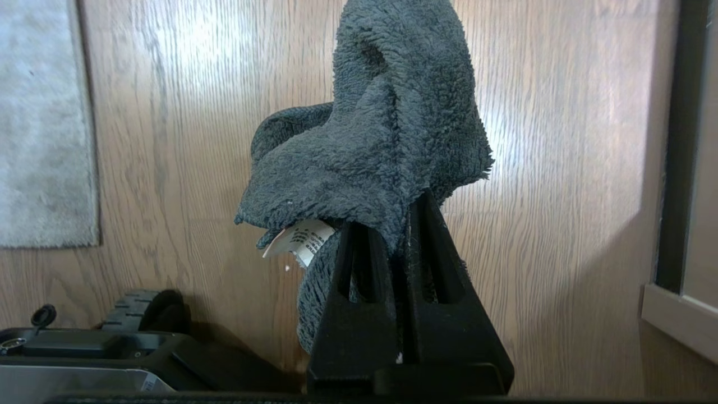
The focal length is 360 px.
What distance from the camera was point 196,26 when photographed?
55.3 cm

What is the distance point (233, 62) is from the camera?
1.831 ft

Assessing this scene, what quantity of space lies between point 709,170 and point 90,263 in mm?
956

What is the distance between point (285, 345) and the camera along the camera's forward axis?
609 mm

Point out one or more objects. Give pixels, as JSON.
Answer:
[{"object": "dark grey-teal cloth", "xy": [386, 129]}]

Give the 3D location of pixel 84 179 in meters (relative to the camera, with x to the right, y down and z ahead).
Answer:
(-0.433, -0.033, 0.574)

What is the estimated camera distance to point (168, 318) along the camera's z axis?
1.740 feet

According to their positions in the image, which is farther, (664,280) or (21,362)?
(664,280)

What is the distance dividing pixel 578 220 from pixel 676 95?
23.5 cm

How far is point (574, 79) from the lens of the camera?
559 millimetres

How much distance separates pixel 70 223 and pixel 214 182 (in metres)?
0.24

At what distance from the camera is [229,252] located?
23.38 inches

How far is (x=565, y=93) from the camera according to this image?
561 millimetres

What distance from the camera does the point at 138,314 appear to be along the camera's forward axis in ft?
1.61

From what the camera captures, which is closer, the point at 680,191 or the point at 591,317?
the point at 680,191

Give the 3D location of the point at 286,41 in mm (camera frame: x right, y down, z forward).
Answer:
(-107, -244, 553)

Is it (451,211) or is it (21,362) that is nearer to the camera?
(21,362)

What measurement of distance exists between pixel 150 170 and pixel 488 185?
21.34 inches
